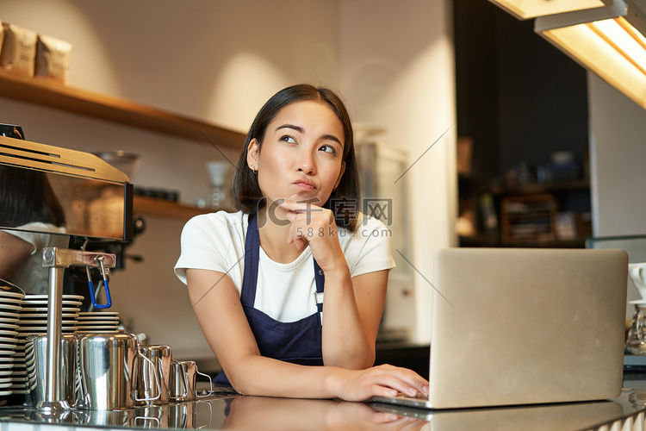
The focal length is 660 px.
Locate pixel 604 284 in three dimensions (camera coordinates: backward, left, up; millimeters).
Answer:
(-953, -405, -100)

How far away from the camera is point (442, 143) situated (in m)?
4.07

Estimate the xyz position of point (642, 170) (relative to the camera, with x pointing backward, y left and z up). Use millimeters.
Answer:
(-3357, -1624, 230)

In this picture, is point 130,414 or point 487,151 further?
point 487,151

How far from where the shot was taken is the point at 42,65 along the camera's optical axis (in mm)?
2502

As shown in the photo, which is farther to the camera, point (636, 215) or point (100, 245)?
point (636, 215)

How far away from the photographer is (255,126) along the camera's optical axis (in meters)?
1.56

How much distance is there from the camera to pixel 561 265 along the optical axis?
2.99 ft

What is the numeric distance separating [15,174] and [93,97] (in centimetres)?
172

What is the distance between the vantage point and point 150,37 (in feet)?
10.4

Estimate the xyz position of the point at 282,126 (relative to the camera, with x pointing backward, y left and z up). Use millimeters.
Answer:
(-1460, 90, 197)

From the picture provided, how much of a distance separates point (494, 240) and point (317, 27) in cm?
217

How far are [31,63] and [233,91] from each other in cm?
129

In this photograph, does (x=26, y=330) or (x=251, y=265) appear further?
(x=251, y=265)

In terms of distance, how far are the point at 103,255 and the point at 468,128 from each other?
4507mm

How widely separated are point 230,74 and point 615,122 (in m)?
2.04

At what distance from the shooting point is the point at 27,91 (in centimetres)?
249

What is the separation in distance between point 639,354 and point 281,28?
9.85 feet

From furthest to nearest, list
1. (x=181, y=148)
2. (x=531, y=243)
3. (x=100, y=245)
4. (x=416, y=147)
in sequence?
(x=531, y=243) → (x=416, y=147) → (x=181, y=148) → (x=100, y=245)

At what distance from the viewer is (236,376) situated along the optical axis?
3.98ft

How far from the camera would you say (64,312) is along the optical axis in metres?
1.09

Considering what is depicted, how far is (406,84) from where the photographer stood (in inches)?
164

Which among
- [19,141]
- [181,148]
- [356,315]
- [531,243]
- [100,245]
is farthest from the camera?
[531,243]
